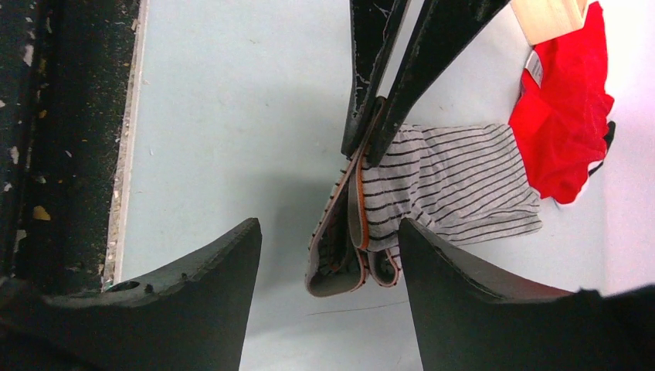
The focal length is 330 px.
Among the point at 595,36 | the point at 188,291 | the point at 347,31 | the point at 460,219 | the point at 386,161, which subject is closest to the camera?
the point at 188,291

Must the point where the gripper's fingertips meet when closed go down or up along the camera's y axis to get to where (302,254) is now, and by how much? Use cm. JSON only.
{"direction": "down", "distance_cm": 2.1}

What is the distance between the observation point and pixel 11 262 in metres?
0.12

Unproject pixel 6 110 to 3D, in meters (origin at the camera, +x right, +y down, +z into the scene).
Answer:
(-0.111, -0.026, 0.113)

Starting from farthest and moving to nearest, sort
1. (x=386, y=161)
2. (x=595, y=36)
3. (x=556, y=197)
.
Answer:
(x=595, y=36) → (x=556, y=197) → (x=386, y=161)

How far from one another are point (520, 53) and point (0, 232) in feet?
1.52

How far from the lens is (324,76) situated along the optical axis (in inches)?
7.99

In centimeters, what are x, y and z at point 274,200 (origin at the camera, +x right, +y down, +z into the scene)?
(-3.0, 0.7, 17.8)

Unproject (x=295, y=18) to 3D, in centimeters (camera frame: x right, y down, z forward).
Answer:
(-2.0, -9.8, 19.2)

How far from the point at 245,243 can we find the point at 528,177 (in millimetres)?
340

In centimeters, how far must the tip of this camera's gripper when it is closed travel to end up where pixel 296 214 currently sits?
4.1

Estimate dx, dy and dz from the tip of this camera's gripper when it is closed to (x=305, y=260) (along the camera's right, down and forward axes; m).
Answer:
(-0.013, 0.025, 0.039)

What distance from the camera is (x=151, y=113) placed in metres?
0.14

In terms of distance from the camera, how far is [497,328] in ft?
0.20

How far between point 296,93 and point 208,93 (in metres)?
0.05

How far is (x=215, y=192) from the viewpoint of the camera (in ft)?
0.52

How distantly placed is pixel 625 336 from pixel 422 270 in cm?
7.3

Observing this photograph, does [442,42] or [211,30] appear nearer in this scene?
[442,42]

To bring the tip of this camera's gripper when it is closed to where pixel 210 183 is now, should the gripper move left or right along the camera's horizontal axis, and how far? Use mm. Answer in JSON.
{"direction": "left", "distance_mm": 56}

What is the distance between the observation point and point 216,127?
16.1cm

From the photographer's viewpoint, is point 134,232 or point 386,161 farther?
point 386,161

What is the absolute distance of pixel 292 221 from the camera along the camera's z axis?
18.5 centimetres

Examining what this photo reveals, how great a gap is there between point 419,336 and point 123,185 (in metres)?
0.13

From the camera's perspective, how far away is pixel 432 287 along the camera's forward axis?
101mm

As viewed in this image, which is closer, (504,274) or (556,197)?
(504,274)

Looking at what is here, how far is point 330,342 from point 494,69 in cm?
31.1

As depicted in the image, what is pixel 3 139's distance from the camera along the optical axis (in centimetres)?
11.3
